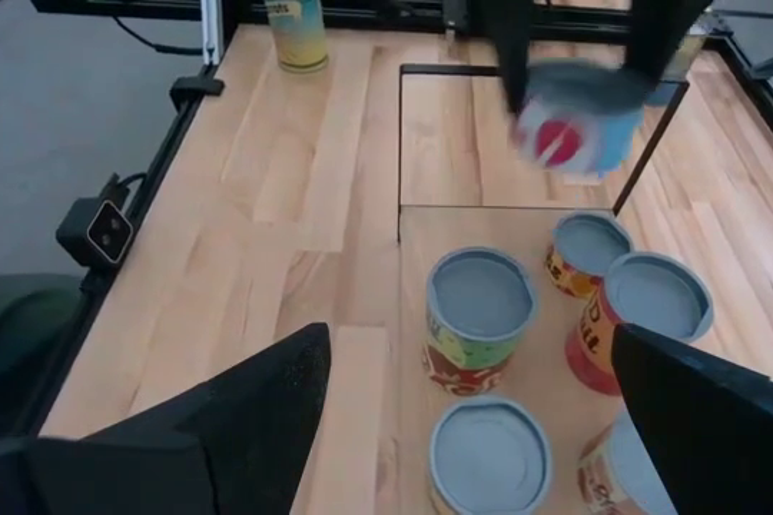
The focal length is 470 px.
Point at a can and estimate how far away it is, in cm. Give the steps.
Position in the image: (653, 295)
Opposite edges: (568, 361), (694, 273)
Span in pixels = sqrt((694 - 568)^2 + (361 - 273)^2) = 154 px
Physical span ≈ 10.0 cm
Depth = focal length * physical span / span in pixels = 470 * 10.0 / 154 = 30.5 cm
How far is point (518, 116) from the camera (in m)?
0.231
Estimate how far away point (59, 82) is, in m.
1.838
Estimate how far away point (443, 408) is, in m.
0.308
